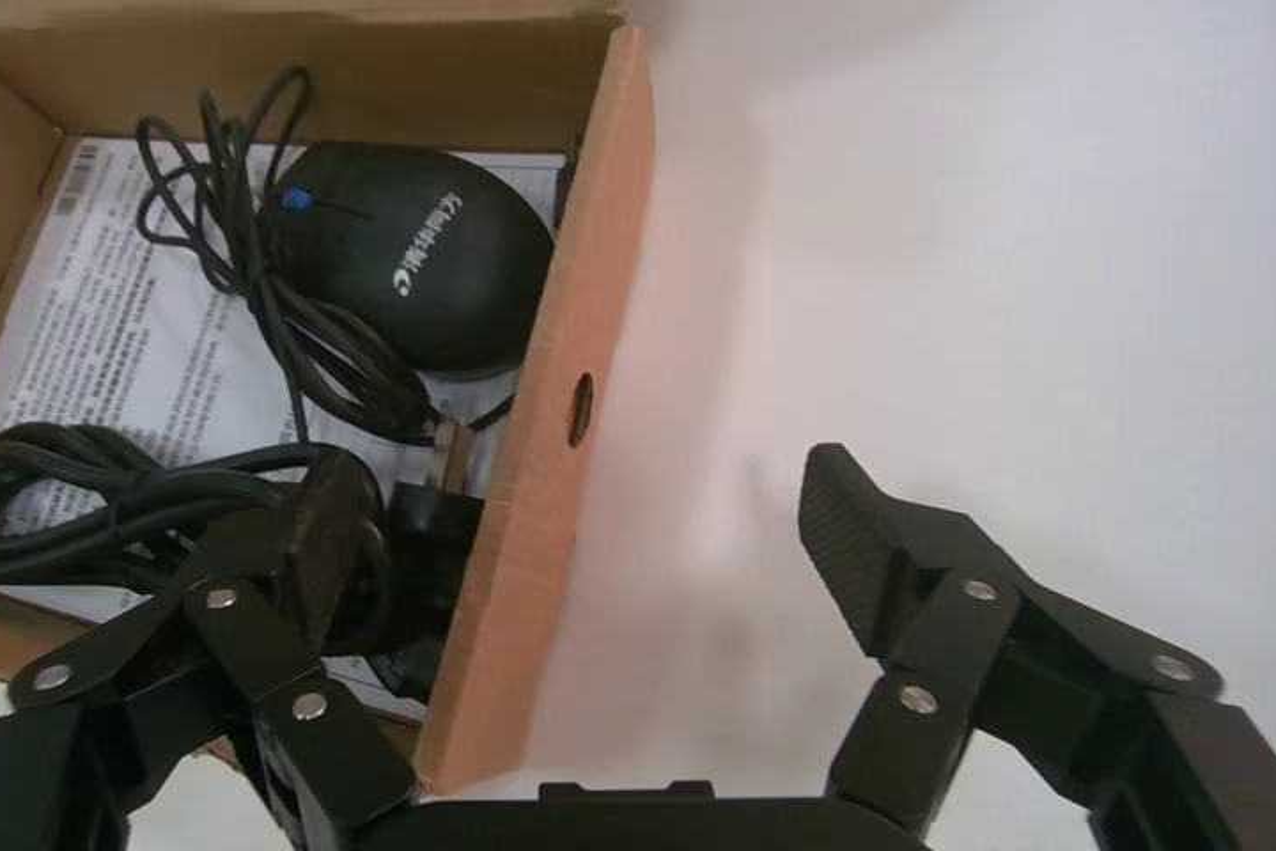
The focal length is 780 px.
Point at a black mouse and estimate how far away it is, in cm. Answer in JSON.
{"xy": [429, 257], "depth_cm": 19.9}
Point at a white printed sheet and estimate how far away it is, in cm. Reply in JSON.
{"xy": [100, 268], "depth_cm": 27.5}
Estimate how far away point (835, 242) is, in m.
0.205
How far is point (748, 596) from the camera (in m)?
0.191
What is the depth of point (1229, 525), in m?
0.167
